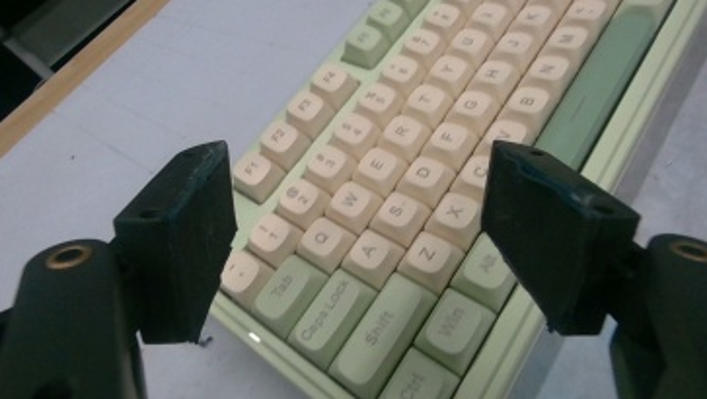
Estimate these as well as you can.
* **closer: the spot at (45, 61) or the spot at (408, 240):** The spot at (408, 240)
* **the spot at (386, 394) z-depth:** 12.8 cm
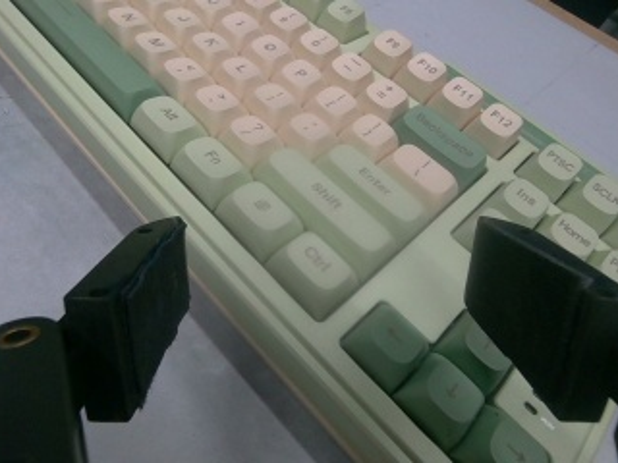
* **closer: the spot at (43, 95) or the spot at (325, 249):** The spot at (325, 249)
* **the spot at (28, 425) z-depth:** 4.7 cm
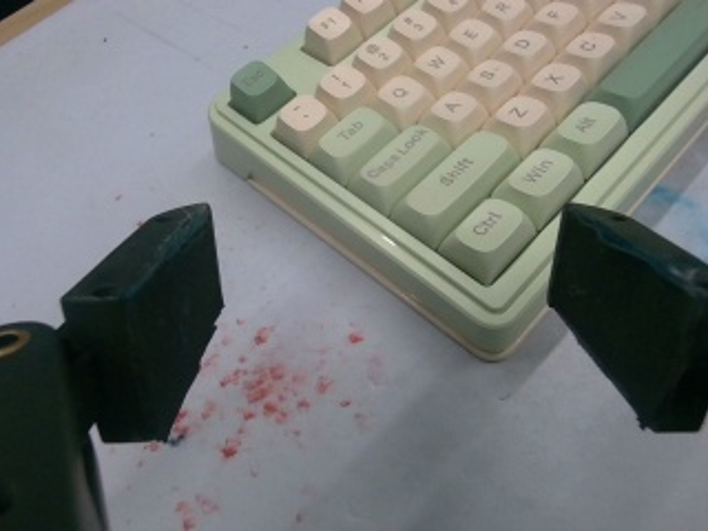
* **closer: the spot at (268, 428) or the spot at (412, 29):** The spot at (268, 428)
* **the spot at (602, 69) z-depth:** 15.5 cm
